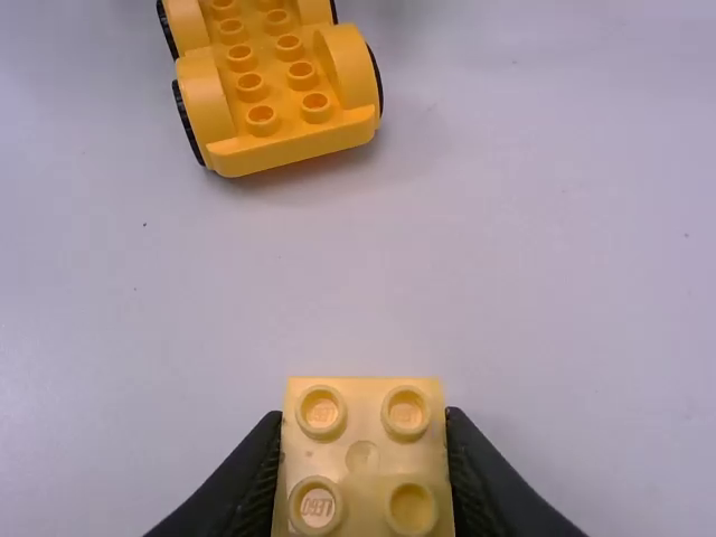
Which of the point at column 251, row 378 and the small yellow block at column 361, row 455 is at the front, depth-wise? small yellow block at column 361, row 455
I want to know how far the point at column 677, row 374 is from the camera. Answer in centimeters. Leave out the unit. 11
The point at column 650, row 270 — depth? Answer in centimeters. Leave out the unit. 12
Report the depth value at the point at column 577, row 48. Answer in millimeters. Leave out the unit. 176
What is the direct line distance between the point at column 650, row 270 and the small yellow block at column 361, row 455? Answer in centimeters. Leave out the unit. 10
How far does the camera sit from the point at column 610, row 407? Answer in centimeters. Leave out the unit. 10
